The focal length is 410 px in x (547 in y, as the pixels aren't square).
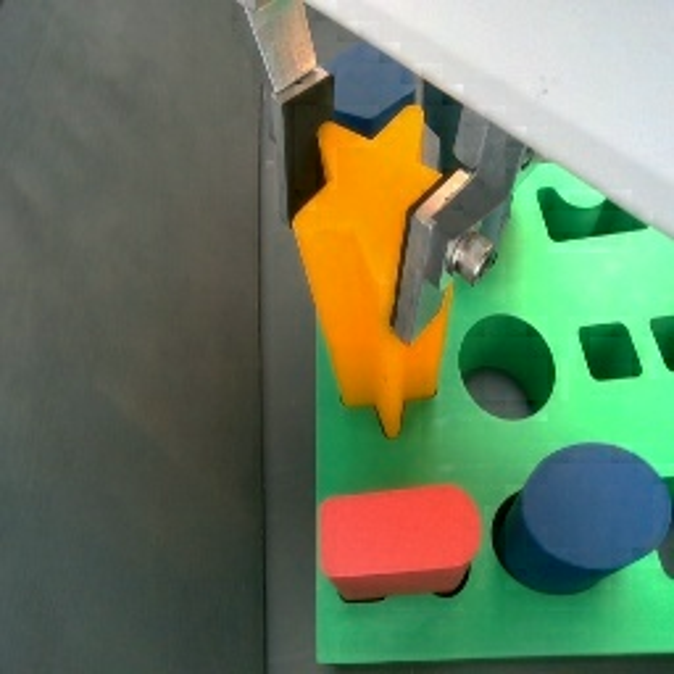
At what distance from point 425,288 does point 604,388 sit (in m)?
0.17

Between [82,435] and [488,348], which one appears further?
[488,348]

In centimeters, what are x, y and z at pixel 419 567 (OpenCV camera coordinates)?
(3.6, 6.8, 16.3)

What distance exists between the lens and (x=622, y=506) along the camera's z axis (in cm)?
17.0

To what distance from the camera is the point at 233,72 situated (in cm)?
44.6

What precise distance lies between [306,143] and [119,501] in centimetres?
17.3

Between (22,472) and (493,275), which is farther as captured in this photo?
(493,275)

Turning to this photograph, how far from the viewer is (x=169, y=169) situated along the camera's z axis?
1.082 ft

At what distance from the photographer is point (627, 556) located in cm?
15.9

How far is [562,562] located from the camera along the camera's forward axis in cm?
16.5

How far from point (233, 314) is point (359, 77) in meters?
0.17

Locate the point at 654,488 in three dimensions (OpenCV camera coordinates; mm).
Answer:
(135, 46, 169)

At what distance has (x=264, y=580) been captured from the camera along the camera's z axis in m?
0.26

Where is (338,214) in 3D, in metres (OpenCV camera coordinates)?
(0.003, -0.032, 0.139)

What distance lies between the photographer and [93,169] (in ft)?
0.93

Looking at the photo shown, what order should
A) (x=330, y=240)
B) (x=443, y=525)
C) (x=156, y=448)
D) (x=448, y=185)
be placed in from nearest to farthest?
1. (x=448, y=185)
2. (x=330, y=240)
3. (x=443, y=525)
4. (x=156, y=448)

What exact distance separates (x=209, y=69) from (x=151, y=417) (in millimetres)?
294

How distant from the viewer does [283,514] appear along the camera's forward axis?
278mm

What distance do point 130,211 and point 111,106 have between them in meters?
0.08

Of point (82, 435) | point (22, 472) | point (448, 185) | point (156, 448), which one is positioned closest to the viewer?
point (448, 185)

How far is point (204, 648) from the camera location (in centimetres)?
22.1

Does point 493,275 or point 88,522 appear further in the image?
point 493,275

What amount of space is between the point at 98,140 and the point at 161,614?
0.799 ft
